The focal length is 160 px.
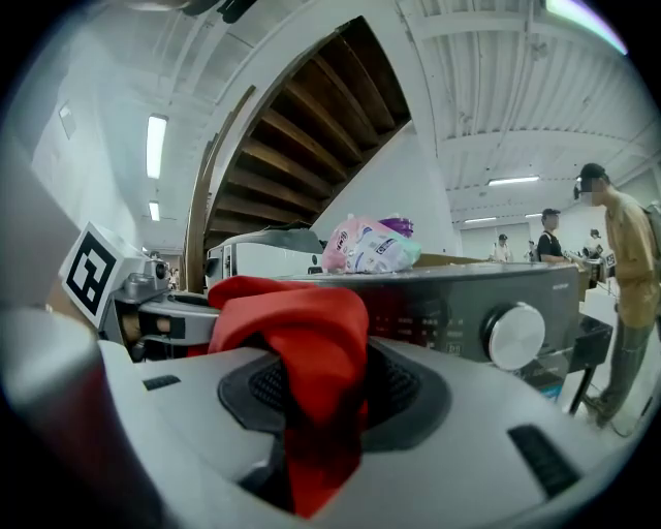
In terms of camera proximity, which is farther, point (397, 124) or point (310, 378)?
point (397, 124)

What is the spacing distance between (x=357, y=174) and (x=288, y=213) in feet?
3.18

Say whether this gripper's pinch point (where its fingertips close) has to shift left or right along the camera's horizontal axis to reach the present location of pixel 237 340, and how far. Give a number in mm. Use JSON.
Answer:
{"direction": "left", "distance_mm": 55}

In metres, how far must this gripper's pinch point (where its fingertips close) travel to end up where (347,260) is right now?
0.33

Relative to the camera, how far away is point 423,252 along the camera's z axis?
1429 mm

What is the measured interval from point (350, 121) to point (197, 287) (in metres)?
2.15

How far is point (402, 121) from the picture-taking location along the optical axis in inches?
52.57

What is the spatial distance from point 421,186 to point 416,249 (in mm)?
1486

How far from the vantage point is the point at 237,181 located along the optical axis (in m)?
1.10

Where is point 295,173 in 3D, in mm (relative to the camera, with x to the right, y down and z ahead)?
(-371, -845, 1358)

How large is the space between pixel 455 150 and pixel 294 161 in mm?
2408

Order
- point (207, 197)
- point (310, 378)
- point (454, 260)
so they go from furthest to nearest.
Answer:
point (207, 197) → point (454, 260) → point (310, 378)

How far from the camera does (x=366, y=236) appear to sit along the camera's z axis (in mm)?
407

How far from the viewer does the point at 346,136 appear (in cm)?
130.7

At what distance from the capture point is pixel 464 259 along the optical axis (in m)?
0.85

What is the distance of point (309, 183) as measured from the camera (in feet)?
5.00

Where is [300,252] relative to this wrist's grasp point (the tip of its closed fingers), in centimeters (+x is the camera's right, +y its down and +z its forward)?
(-15.2, -9.3, 59.9)

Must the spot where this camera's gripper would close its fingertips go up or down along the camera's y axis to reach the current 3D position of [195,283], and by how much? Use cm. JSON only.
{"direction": "down", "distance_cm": 16.0}

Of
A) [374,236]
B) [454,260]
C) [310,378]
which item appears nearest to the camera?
[310,378]

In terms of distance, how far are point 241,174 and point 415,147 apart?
5.924 feet

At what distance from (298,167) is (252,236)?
1.09m

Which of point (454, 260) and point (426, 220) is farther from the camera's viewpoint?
point (426, 220)

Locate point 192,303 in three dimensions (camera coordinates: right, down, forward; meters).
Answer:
(-0.159, 0.047, 0.136)

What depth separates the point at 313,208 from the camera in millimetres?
1888

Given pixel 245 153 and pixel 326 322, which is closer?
pixel 326 322

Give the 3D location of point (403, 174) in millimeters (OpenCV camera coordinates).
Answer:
(741, -944, 1485)

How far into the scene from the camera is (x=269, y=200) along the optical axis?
1.57 meters
